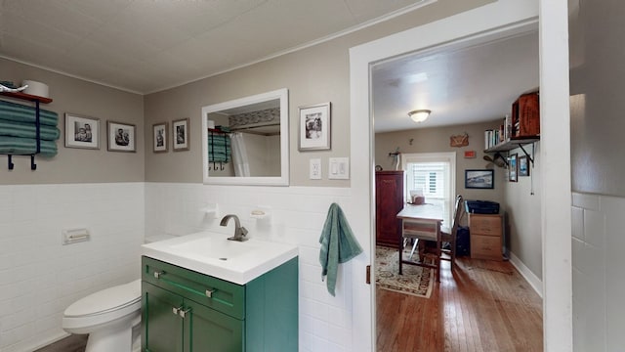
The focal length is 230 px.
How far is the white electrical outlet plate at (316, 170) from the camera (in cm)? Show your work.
Endpoints: (315, 158), (315, 179)
Actual size: about 13.7 cm
Size in pixels = 179 - 158 = 21 px
Distance from the camera = focal length * actual size / size in pixels = 230 * 13.7 / 21 = 150.0 cm
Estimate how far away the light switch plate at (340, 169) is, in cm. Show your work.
Endpoints: (338, 157), (338, 179)
Actual size: about 13.6 cm
Size in pixels = 179 - 157 = 22 px
Distance from the camera = focal length * actual size / size in pixels = 230 * 13.6 / 22 = 142.2 cm
